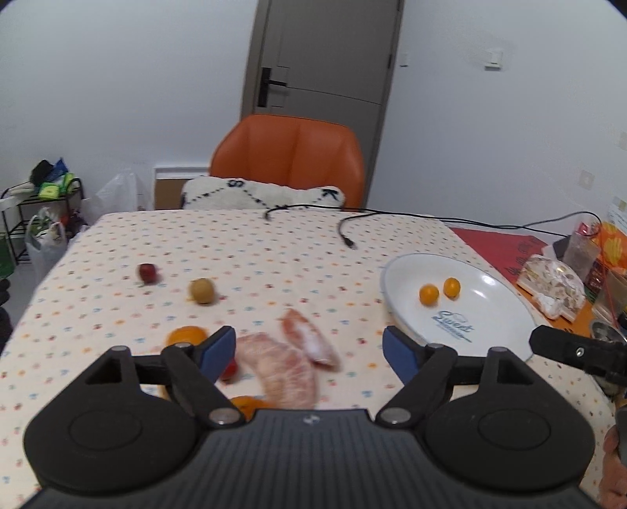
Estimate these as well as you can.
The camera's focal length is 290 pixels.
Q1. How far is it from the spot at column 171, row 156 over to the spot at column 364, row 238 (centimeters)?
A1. 143.3

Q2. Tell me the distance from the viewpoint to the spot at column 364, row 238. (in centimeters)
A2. 48.1

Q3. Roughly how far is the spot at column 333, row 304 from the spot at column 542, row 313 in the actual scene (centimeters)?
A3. 36.0

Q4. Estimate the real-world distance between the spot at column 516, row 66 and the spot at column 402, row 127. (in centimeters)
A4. 81.7

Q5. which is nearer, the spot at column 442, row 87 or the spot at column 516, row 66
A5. spot at column 516, row 66

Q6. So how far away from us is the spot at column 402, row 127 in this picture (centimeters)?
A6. 147.6

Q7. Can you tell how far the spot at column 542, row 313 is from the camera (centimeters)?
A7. 36.3

